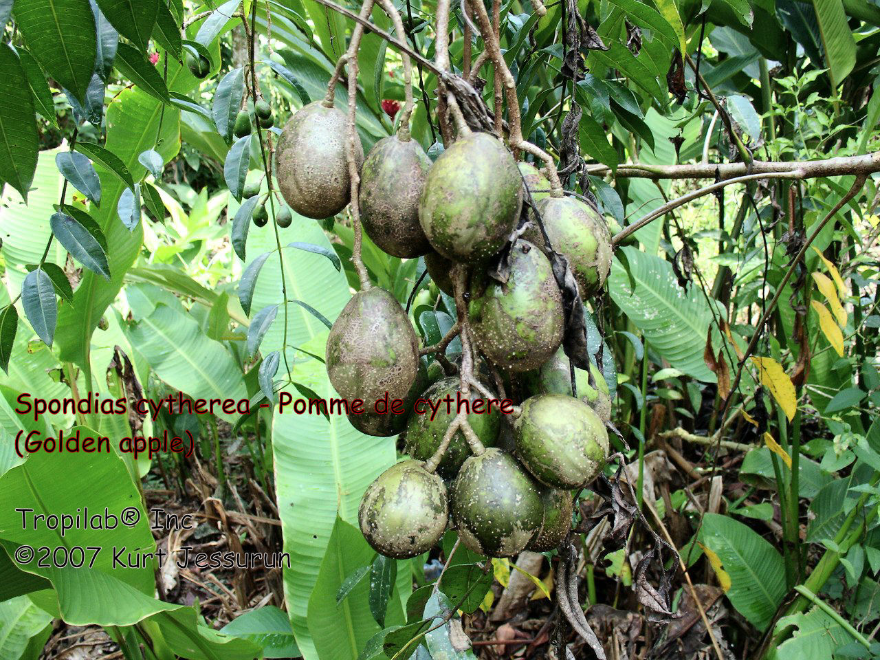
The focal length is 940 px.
Q1. Need the farther of the yellow leaf at pixel (x=777, y=383) and the mottled green fruit at pixel (x=471, y=199) from the camera.
Options: the mottled green fruit | the yellow leaf
A1. the yellow leaf

Q2. What's the length of the vector from the mottled green fruit at pixel (x=471, y=199) to the yellow leaf at pixel (x=777, y=383)?
Options: 0.520m | 0.996m | 0.271m | 1.908m
A2. 0.520m

Q3. Confirm or deny: the mottled green fruit at pixel (x=471, y=199) is wider than 0.1m.
Options: Yes | No
A3. No

